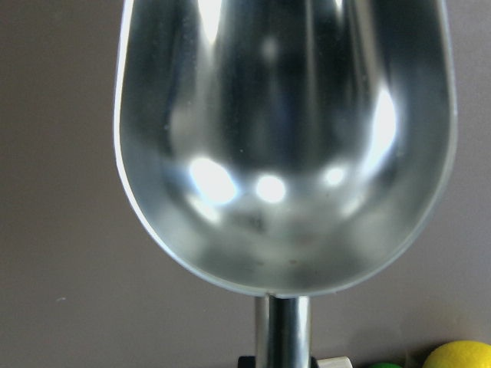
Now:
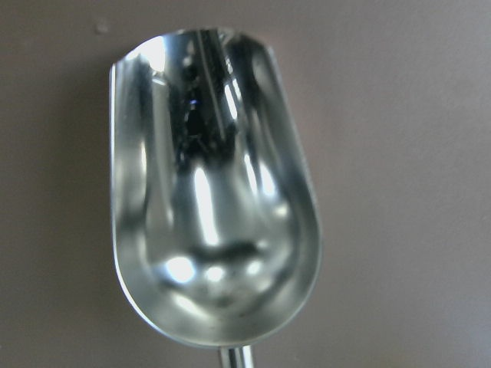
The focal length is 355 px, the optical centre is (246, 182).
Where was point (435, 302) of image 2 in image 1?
out of view
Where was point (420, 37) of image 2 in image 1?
out of view
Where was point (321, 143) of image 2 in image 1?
out of view
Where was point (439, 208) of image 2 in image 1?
out of view
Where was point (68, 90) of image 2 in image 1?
out of view
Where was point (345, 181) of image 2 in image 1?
out of view
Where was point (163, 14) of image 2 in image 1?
out of view
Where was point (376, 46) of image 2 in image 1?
out of view
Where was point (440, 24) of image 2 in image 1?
out of view
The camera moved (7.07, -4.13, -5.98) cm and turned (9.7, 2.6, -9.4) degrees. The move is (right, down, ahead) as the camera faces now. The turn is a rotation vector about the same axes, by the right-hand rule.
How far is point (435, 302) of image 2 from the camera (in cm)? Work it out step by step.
In image 1: out of view, so can't triangulate
Depth by eye: about 30.5 cm
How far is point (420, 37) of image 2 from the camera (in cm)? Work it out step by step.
In image 1: out of view, so can't triangulate
Depth by eye: about 25.2 cm
